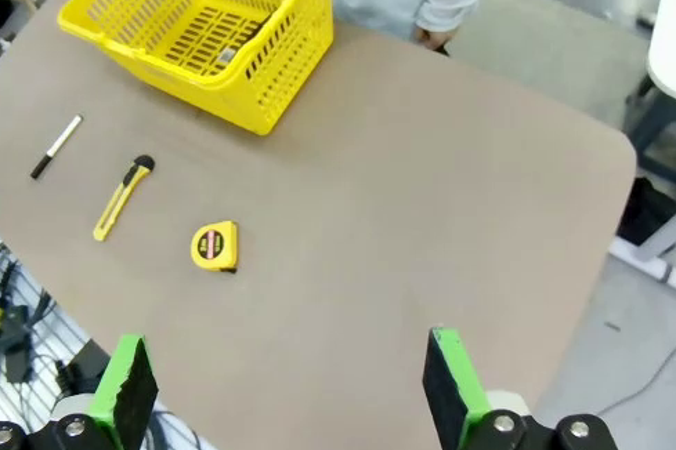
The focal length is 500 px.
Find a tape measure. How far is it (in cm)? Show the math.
Pixel: (214, 246)
Opposite edges: (214, 222), (214, 271)
Size in pixels = 271 − 222 = 49 px
True size ≈ 6.2 cm
Distance from the camera = focal length × true size / size in pixels = 500 × 6.2 / 49 = 63.3 cm
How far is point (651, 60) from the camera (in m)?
0.604
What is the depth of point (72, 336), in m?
0.814
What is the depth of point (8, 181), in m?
0.807
